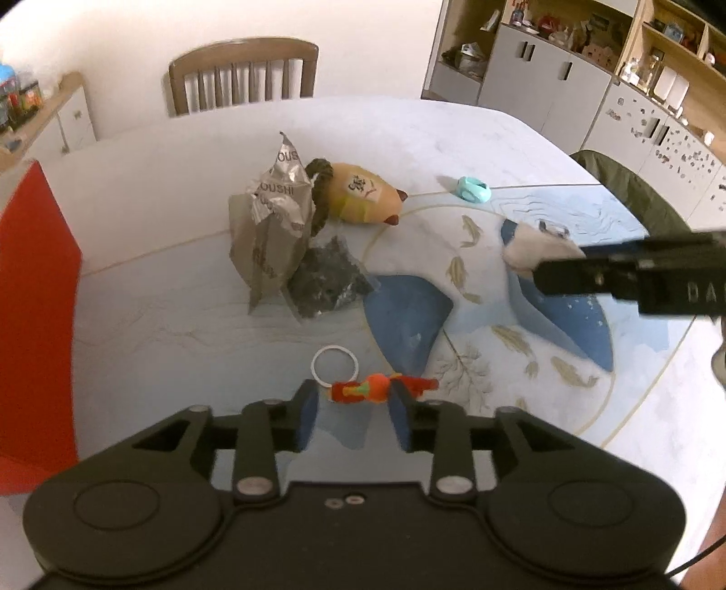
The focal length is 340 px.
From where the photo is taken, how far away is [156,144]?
1.150ft

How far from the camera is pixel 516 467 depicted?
63 millimetres

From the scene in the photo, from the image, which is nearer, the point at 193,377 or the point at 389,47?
the point at 193,377

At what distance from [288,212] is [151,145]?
1.065ft

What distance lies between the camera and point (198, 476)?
0.06 meters

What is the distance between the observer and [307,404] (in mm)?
119

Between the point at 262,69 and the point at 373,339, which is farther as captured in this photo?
the point at 262,69

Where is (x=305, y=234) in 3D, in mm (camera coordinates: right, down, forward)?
(-33, -48, 209)

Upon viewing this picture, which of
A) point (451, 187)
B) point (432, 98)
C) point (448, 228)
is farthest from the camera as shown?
point (432, 98)

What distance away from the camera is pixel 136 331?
20.1 centimetres

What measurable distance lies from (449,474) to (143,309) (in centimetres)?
23.2

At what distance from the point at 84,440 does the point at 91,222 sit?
0.737 ft

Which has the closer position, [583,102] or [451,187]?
[451,187]

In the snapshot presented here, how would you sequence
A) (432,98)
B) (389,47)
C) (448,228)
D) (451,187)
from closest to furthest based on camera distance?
(448,228) → (451,187) → (389,47) → (432,98)

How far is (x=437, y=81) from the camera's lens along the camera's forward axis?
2432 mm

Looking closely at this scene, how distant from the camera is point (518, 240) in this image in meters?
0.17

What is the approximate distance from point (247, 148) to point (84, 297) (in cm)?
24.9

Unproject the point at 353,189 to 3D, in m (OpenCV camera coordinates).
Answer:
(-0.003, -0.094, 0.253)

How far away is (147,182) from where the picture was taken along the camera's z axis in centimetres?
30.1

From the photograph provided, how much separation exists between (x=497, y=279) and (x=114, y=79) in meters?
1.17

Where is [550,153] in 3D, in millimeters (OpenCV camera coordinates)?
(356, -288, 501)

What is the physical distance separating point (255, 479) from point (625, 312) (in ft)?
1.26

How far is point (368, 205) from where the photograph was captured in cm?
25.9
